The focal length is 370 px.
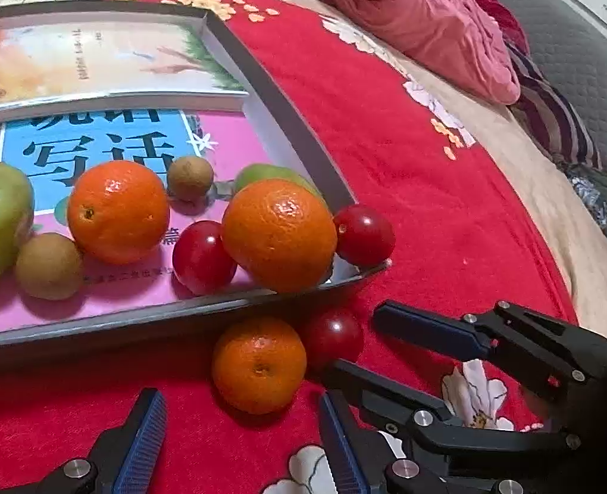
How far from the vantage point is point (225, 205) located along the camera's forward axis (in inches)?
7.43

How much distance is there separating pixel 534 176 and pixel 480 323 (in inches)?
23.06

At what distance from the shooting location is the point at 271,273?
4.82 inches

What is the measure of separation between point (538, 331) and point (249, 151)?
0.194m

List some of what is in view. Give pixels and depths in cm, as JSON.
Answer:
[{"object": "red tomato", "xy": [331, 335], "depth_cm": 15.6}]

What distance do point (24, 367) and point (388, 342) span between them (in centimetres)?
17.1

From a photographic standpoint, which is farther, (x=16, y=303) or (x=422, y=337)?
(x=422, y=337)

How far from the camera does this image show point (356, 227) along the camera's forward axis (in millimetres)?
157

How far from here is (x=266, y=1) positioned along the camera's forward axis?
1.367ft

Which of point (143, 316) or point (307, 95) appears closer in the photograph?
point (143, 316)

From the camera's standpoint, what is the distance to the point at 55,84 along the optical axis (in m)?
0.173

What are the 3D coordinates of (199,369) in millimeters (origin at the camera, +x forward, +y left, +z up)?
(136, 41, -49)

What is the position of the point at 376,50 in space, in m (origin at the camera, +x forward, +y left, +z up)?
(0.480, -0.115, 0.290)

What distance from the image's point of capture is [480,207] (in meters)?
0.340

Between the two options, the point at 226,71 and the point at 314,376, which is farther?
the point at 226,71

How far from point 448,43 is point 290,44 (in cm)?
46.1

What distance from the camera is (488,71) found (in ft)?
2.238

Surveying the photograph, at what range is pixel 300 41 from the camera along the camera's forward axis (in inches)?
14.63
